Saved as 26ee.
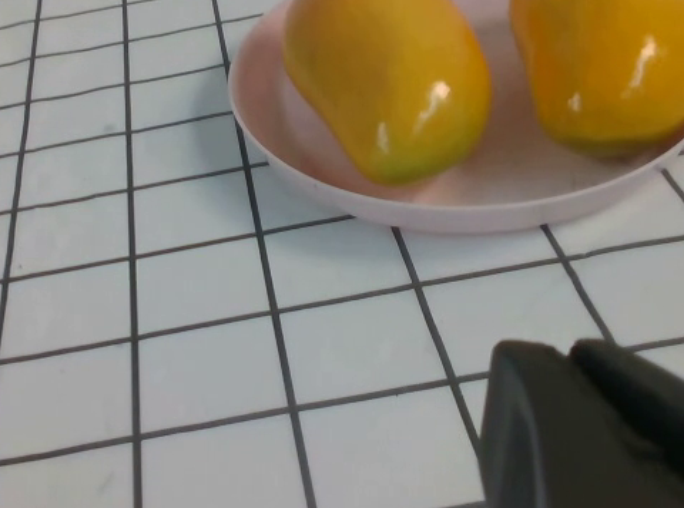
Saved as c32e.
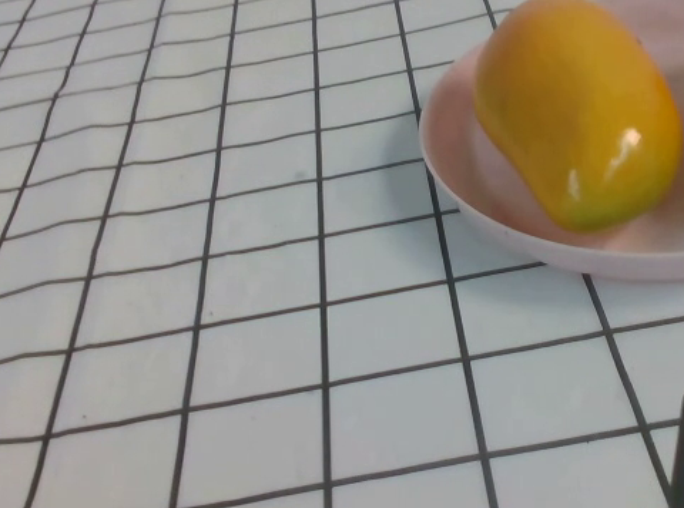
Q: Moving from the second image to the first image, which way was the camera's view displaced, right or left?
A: Right
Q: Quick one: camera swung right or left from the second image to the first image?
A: Right
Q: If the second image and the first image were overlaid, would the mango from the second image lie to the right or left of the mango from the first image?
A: Right
